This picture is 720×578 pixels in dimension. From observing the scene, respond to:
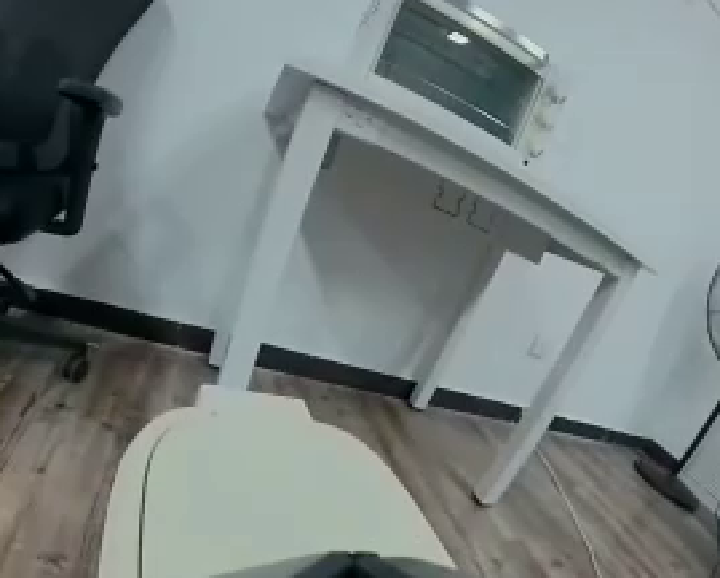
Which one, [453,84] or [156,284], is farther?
[156,284]

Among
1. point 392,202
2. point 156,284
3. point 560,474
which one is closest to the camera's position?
point 156,284

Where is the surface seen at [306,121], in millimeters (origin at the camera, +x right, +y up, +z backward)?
(-76, 247, -579)

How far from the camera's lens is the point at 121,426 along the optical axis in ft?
2.435

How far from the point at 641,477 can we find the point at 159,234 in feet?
7.508

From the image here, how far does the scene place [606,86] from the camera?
1295mm

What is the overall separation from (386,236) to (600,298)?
631mm

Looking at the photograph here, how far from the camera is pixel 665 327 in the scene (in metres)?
1.769

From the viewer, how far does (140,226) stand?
1.036m

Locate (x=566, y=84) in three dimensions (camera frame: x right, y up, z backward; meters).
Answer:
(0.424, 0.434, -0.766)

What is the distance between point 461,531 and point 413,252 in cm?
82.4

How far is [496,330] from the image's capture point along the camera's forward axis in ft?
4.850

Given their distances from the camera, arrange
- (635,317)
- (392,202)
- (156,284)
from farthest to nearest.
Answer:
(635,317)
(392,202)
(156,284)

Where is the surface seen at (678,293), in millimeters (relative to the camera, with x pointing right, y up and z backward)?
(1567, 30, -1718)

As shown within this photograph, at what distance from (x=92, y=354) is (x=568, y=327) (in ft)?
5.595

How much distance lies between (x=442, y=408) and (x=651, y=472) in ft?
4.019

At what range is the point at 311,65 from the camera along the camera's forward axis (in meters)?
0.529

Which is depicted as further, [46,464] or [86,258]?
[86,258]

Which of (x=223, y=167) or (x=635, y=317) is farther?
(x=635, y=317)

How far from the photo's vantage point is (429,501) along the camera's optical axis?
90.9 cm

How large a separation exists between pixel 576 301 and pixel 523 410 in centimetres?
52.2

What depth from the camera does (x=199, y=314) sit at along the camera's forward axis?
1.150 m

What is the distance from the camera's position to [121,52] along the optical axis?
0.898 meters
